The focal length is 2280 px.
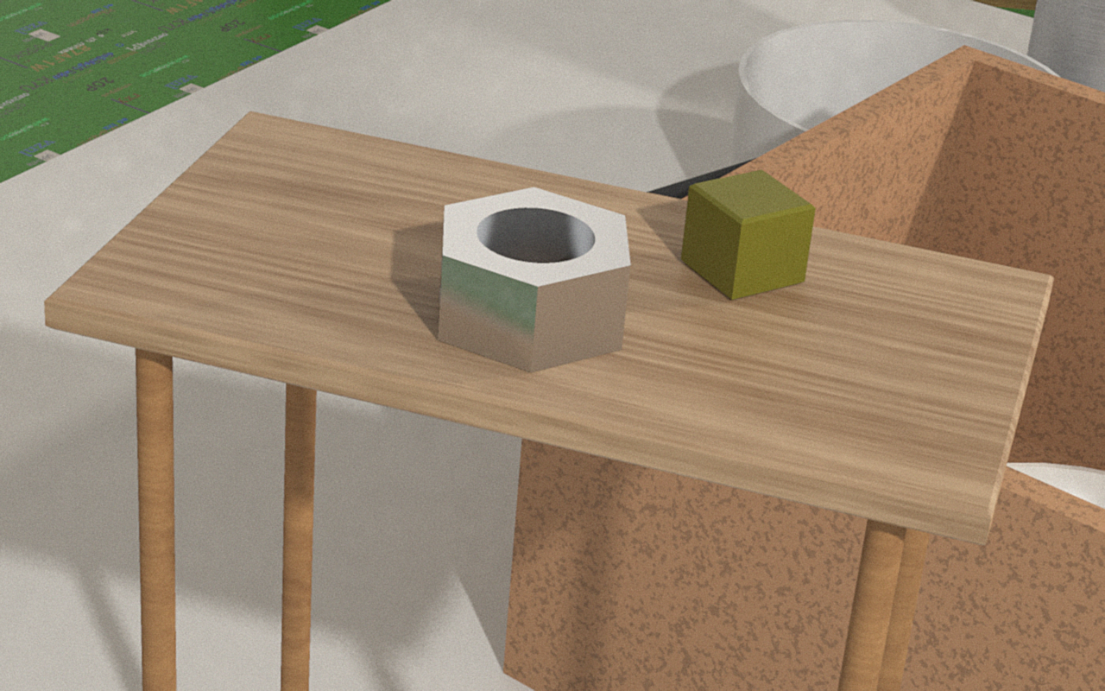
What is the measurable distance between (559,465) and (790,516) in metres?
0.10

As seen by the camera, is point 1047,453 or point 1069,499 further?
point 1047,453

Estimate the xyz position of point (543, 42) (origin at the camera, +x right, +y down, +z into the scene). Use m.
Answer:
(-0.006, -0.184, 1.391)

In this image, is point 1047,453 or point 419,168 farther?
point 1047,453

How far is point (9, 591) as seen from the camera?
2.899 ft

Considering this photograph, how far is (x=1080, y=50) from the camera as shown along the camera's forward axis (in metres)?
1.19

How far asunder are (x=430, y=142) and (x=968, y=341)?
790mm

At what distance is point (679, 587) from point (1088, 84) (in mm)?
525

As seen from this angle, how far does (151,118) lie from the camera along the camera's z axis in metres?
1.26

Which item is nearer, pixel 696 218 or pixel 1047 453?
pixel 696 218

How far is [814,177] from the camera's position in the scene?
893 millimetres

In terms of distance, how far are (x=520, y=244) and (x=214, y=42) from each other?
2.94m

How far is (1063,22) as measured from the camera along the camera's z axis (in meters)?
1.20

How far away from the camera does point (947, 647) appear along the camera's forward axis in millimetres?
723

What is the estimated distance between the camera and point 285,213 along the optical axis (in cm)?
51.9

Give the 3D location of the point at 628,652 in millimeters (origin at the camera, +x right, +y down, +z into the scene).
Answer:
(27, 110, 816)

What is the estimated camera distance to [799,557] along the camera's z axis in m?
0.75
